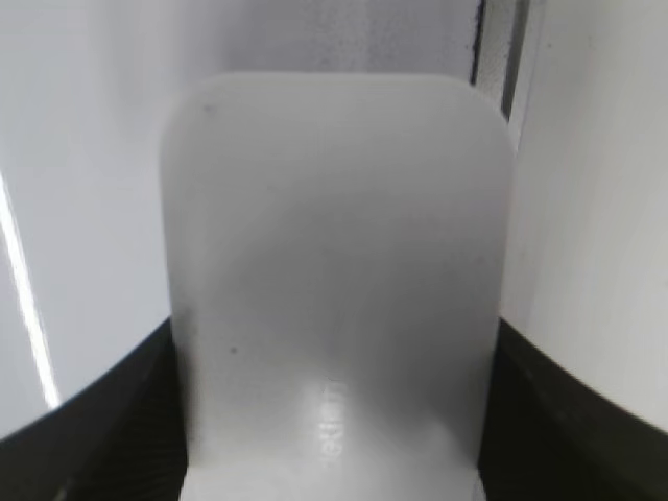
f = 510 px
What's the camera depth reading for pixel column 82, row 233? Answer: roughly 195 mm
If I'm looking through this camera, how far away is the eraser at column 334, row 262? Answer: roughly 88 mm
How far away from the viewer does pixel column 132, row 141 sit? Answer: roughly 182 mm
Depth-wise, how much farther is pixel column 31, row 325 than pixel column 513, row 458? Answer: roughly 124 mm
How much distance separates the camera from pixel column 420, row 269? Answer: roughly 89 mm
